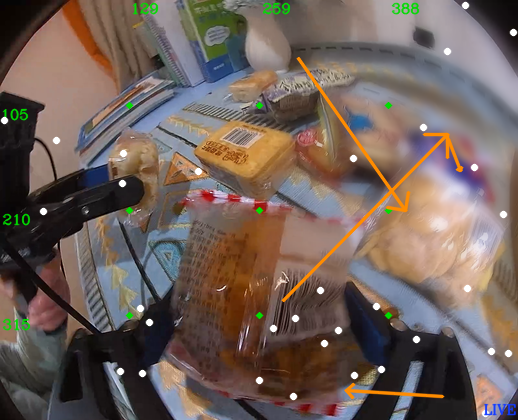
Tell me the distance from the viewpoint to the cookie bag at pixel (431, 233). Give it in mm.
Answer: 80 millimeters.
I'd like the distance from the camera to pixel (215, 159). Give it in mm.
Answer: 145 millimeters.
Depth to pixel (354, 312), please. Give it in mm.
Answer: 83 millimeters.
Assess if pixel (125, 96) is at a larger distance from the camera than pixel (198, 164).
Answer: Yes.
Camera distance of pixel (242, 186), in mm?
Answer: 147 millimeters.
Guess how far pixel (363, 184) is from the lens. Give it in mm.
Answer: 147 millimeters.
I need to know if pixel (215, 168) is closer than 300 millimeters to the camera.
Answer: Yes.
